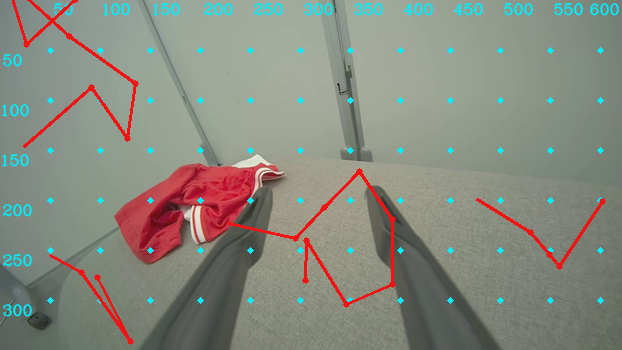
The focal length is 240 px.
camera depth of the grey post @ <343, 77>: 0.688 m
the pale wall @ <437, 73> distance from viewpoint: 0.554 m
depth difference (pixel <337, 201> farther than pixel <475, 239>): 0.108 m
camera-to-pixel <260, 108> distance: 0.944 m
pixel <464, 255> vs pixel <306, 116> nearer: pixel <464, 255>
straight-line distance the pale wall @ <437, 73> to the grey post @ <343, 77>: 0.245 m
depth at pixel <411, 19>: 0.527 m
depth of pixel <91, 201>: 1.008 m
